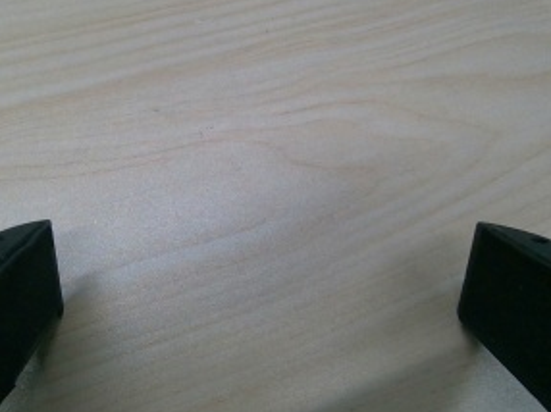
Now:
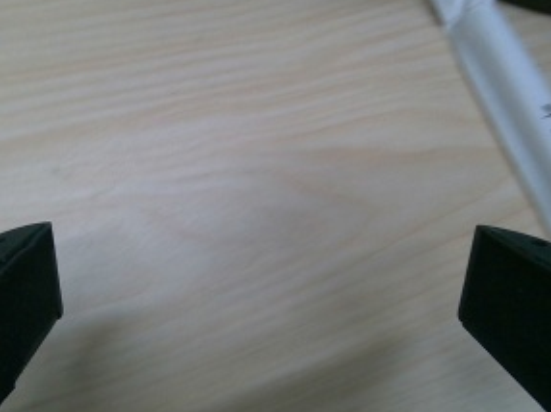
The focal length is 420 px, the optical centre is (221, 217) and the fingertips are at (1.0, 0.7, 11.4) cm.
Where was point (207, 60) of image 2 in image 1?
out of view
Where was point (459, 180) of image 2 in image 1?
out of view
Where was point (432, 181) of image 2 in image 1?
out of view
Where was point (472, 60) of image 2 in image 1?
out of view
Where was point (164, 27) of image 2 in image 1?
out of view
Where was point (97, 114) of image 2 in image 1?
[190, 55]
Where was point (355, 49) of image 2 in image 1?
out of view
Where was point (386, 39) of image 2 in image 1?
out of view
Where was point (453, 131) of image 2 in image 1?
out of view
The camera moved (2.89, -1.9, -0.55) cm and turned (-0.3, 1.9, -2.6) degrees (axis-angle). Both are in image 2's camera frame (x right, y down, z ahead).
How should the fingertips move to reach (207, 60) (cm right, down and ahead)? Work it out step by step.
Same point in image 1: out of view, so can't triangulate
Depth by eye ~ 15.0 cm
Right of the camera = (x - centre x) * depth / focal length = (207 - 221) * 15.0 / 420 = -0.5 cm
Down from the camera = (y - centre y) * depth / focal length = (60 - 217) * 15.0 / 420 = -5.6 cm
Offset = (right, down, depth) - fingertips = (-0.5, -5.6, 15.0) - (1.0, 0.7, 11.4) = (-1.5, -6.3, 3.6) cm
Is that point where the fingertips would close? no
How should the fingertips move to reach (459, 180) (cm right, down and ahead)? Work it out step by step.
Same point in image 1: out of view, so can't triangulate
Depth by eye ~ 13.2 cm
Right of the camera = (x - centre x) * depth / focal length = (459 - 221) * 13.2 / 420 = 7.5 cm
Down from the camera = (y - centre y) * depth / focal length = (180 - 217) * 13.2 / 420 = -1.2 cm
Offset = (right, down, depth) - fingertips = (7.5, -1.2, 13.2) - (1.0, 0.7, 11.4) = (6.5, -1.9, 1.8) cm
Is that point where the fingertips would close? no
